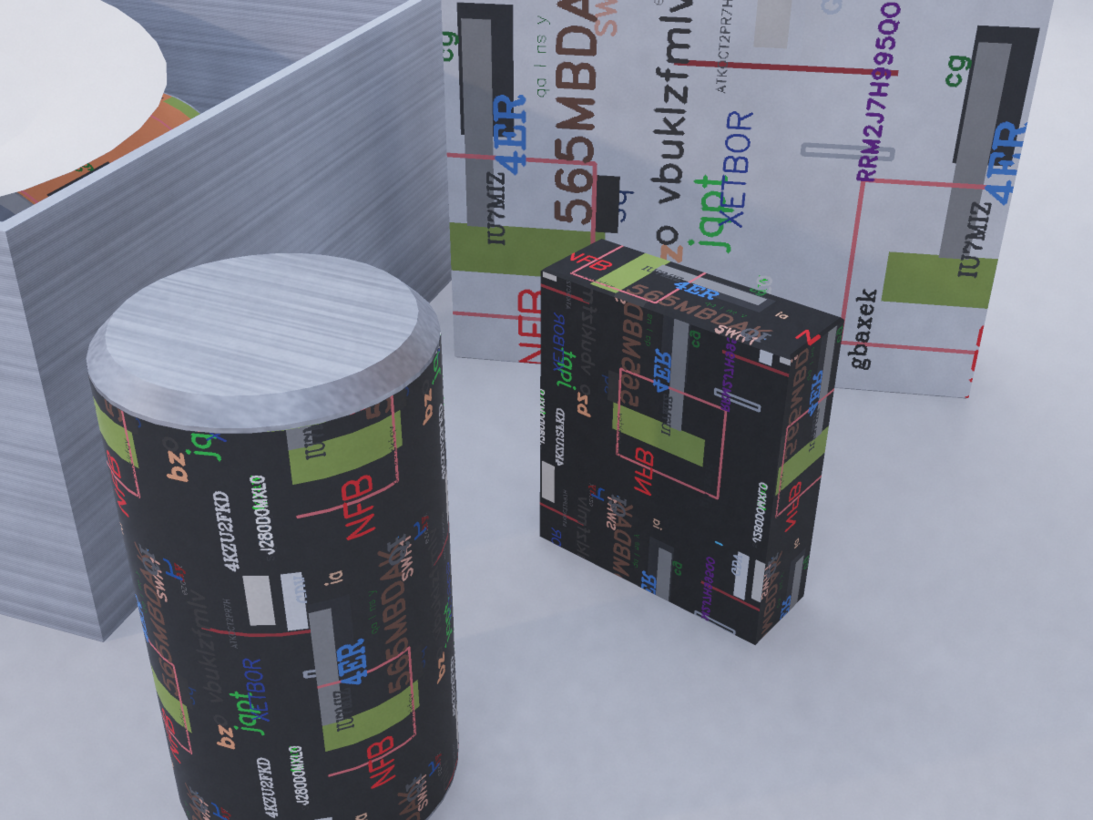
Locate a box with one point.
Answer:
(683,431)

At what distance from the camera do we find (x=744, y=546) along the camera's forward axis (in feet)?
1.064

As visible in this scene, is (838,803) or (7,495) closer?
(838,803)

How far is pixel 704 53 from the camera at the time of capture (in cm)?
39.9

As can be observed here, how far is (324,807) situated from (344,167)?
230 mm

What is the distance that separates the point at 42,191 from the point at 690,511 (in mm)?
250

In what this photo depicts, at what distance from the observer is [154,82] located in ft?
1.498

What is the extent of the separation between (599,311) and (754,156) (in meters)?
0.121

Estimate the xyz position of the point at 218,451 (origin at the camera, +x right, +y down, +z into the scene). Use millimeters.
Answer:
(-56, 7, 213)

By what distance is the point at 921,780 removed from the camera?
298 millimetres

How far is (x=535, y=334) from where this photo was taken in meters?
0.462

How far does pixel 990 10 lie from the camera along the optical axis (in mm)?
379

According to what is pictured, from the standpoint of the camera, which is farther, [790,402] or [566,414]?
[566,414]

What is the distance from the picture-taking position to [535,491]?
0.399m

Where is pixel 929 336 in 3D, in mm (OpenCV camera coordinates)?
(134, -26, 438)

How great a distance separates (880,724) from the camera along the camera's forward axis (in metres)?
0.314

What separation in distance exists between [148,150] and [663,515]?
165 millimetres

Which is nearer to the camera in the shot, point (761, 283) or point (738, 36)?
point (738, 36)
